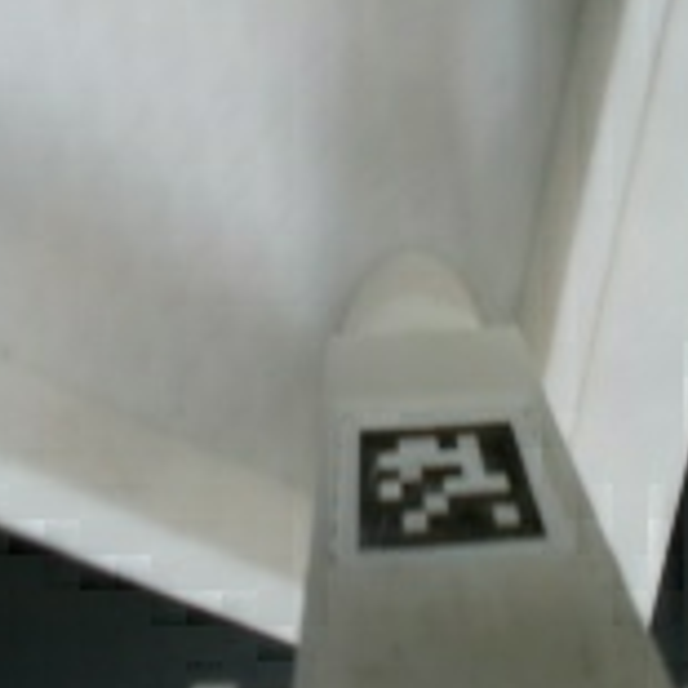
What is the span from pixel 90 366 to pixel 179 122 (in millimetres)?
34

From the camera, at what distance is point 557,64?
0.453 feet

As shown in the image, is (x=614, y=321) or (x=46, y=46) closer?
(x=614, y=321)

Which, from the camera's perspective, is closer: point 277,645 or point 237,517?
point 237,517

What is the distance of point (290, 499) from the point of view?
14.8 cm

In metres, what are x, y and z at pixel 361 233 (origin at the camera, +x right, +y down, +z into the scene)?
(0.004, -0.013, 0.144)

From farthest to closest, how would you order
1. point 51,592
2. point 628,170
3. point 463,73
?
point 51,592
point 463,73
point 628,170

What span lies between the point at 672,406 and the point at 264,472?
8.2cm

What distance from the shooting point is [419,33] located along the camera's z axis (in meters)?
0.138

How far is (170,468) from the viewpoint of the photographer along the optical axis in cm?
14.0

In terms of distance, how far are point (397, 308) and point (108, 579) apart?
0.074m

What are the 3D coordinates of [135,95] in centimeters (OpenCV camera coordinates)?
(-4.0, -2.7, 14.1)

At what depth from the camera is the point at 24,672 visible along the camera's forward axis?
162mm

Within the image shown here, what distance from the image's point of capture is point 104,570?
158 millimetres

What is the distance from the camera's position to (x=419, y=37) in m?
0.138

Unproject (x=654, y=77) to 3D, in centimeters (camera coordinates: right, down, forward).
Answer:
(5.2, -2.5, 11.4)

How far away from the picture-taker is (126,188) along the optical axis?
144 millimetres

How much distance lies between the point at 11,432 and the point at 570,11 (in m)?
0.113

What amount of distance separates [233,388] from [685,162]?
0.091 meters

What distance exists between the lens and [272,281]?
0.146 meters

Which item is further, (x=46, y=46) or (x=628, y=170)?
(x=46, y=46)

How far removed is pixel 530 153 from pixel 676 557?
0.205 ft

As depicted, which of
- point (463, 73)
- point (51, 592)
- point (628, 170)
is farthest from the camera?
point (51, 592)
